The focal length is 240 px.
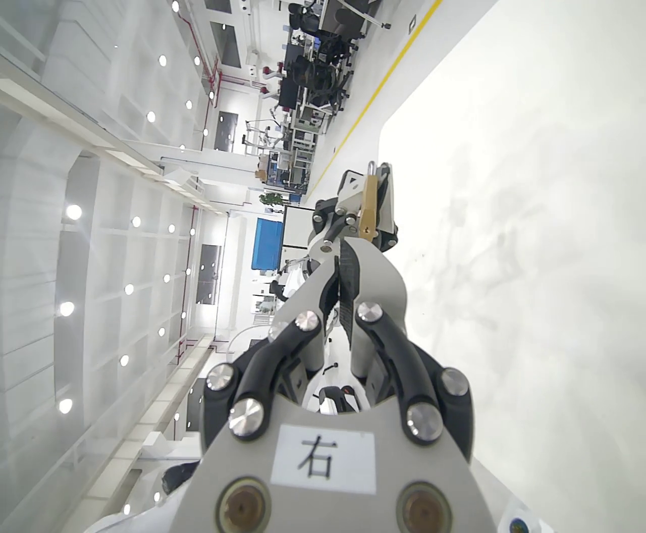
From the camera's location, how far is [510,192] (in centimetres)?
28.2

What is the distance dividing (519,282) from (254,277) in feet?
22.860

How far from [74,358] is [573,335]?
19.203 ft

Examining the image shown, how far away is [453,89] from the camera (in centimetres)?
39.3

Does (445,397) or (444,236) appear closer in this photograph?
(445,397)

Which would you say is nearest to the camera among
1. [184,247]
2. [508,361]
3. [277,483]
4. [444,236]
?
[277,483]

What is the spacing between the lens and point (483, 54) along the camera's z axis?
330 mm

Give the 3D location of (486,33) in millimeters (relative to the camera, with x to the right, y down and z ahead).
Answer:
(228, -313, 324)

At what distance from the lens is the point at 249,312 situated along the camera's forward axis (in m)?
6.814

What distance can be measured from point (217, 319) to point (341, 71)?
6731mm

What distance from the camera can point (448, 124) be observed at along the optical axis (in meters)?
0.402

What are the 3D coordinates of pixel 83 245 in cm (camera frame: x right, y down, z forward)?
(-409.5, -10.1, 375.1)

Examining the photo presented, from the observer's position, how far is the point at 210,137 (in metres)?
6.673

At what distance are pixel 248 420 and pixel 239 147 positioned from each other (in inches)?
301.72

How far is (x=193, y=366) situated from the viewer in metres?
6.404

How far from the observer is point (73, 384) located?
3.547m

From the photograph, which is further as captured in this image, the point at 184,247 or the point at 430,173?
the point at 184,247

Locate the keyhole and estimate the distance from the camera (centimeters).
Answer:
(365, 230), 20.9 centimeters
